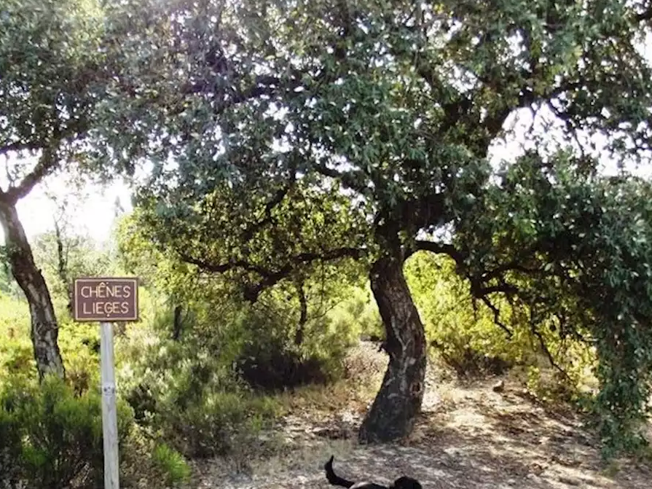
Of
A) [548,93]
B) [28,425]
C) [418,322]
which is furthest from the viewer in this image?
[418,322]

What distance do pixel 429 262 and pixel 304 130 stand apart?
5902 mm

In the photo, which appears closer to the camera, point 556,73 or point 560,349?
point 556,73

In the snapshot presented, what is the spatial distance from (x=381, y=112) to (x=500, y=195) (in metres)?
1.63

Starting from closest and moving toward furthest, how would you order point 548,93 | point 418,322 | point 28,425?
point 28,425 → point 548,93 → point 418,322

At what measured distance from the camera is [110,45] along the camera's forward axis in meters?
6.45

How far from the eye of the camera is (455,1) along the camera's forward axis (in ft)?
20.9

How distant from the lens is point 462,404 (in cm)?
1207

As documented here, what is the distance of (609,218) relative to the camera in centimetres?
636

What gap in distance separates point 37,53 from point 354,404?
7983 millimetres

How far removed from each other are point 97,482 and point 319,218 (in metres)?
4.94

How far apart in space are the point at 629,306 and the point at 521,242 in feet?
4.68

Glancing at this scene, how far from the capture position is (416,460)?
8.32 meters

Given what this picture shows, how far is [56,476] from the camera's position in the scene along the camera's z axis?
5755 millimetres

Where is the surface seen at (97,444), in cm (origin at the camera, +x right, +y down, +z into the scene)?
(-222, 194, 593)

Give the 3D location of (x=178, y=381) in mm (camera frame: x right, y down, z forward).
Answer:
(-2226, 2070, 9295)

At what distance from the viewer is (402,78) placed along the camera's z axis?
6478mm

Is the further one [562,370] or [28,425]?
[562,370]

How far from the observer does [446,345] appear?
1402 cm

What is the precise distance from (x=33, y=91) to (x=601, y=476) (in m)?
8.55

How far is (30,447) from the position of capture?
570 centimetres

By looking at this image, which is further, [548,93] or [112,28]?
[548,93]

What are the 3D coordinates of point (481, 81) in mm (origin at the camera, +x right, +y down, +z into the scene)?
(1824, -1930, 7496)
